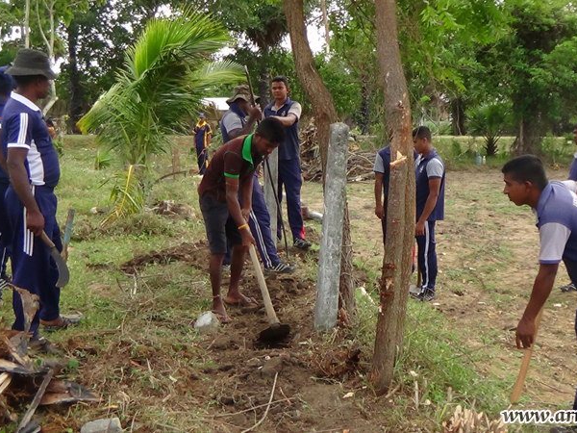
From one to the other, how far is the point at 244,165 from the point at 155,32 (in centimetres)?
429

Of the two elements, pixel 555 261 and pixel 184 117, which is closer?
pixel 555 261

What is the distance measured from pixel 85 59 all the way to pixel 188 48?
22.5 m

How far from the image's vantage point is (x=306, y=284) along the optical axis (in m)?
5.89

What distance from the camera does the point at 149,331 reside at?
14.6 ft

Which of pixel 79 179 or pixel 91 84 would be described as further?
pixel 91 84

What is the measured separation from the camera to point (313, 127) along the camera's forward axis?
18.1 meters

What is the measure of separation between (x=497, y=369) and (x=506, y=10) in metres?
2.84

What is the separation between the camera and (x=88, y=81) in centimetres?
2912

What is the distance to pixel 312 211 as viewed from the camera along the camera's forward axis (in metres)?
10.5

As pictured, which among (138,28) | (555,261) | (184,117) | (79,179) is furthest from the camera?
(138,28)

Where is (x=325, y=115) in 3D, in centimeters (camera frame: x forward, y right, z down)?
(432, 29, -78)

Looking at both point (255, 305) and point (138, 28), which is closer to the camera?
point (255, 305)

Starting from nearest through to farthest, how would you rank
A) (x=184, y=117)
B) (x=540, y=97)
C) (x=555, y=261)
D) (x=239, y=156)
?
(x=555, y=261) < (x=239, y=156) < (x=184, y=117) < (x=540, y=97)

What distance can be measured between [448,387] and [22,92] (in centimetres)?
356

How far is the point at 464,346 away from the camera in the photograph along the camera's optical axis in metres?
4.92

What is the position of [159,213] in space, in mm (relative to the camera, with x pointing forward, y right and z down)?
(9457, -2177, -57)

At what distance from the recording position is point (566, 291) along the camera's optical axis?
6772 millimetres

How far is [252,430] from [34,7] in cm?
1231

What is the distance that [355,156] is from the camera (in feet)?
55.5

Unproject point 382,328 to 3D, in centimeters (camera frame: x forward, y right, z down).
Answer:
(354, 59, 71)

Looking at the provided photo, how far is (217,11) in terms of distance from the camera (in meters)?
20.7

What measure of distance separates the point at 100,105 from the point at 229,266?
3968mm
